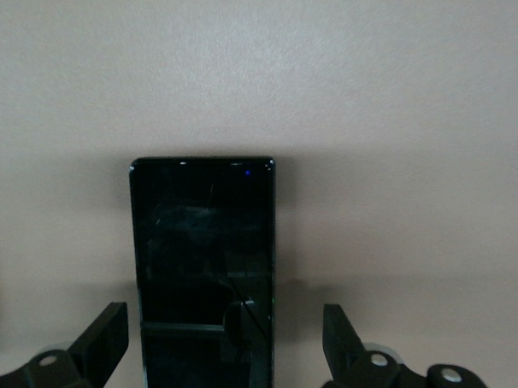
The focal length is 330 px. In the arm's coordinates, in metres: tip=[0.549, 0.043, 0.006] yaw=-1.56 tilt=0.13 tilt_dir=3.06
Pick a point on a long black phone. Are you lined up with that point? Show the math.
Long black phone: at (203, 268)
Spot straight below the gripper: (226, 311)
Gap right in the picture ≈ -0.008 m
Gap up in the picture ≈ 0.027 m
Picture right, in the arm's axes = (cos(yaw), sin(yaw)) = (cos(-1.56), sin(-1.56)) = (0.011, -1.000)
Picture up, in the arm's axes = (-sin(yaw), cos(yaw)) = (1.000, 0.011)
Move = gap right × picture right + gap up × picture up = -0.008 × (0.011, -1.000) + 0.027 × (1.000, 0.011) = (0.027, 0.008) m
Goal = tip + move = (0.549, 0.043) + (0.027, 0.008) = (0.576, 0.051) m
Distance to move = √(0.027² + 0.008²) = 0.028 m
Lined up (within 0.02 m)? 0.028 ≥ 0.02, so no
